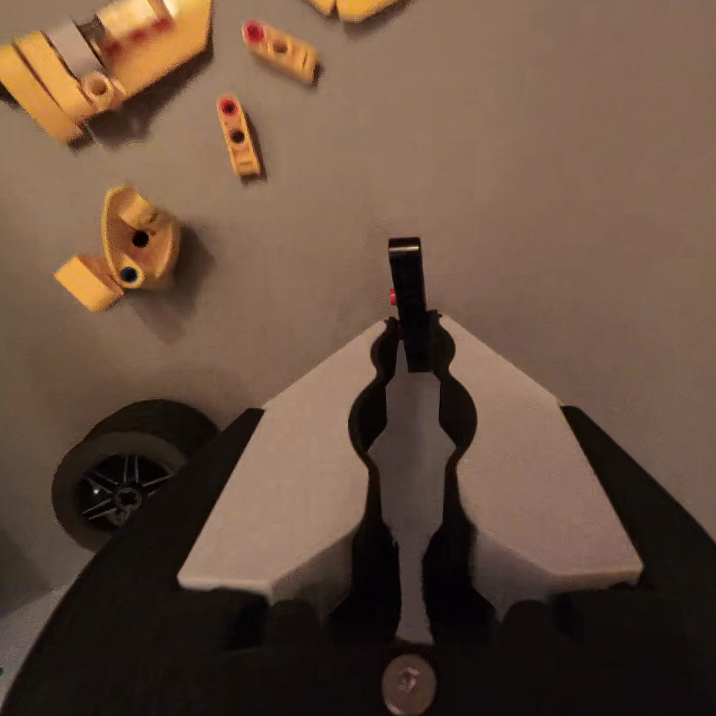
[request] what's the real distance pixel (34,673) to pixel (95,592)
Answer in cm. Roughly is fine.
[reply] 1
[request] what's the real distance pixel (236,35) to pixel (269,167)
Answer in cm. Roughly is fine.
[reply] 4
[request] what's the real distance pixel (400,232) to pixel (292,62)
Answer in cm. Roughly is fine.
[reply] 6
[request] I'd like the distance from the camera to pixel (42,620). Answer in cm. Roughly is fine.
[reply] 19
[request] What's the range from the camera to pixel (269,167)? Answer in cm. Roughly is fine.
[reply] 16
